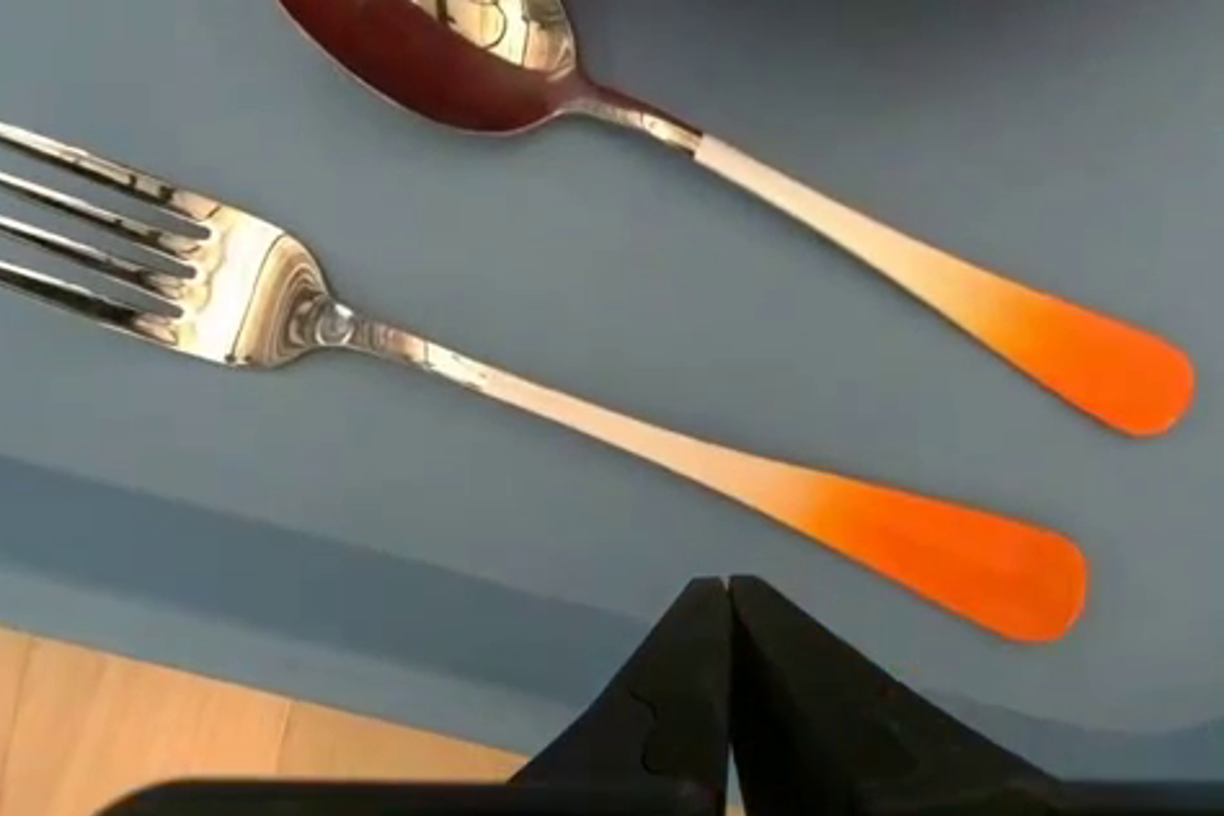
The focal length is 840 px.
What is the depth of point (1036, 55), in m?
0.15
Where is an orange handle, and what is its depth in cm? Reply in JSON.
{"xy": [1091, 357], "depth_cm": 15.2}
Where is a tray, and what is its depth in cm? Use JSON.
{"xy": [311, 530], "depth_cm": 14.9}
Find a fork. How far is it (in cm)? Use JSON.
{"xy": [220, 295], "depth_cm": 14.5}
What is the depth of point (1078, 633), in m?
0.16
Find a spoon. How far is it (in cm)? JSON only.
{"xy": [471, 60], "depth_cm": 14.0}
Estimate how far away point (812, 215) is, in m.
0.15
